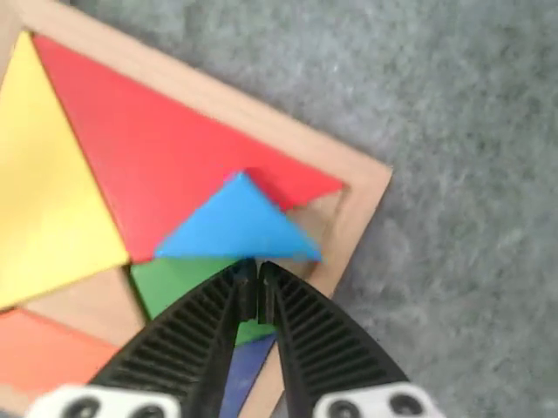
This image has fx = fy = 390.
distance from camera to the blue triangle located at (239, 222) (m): 0.118
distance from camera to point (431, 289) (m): 0.139
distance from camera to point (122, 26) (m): 0.119
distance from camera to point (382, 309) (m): 0.140
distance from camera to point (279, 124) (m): 0.118
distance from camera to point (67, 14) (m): 0.109
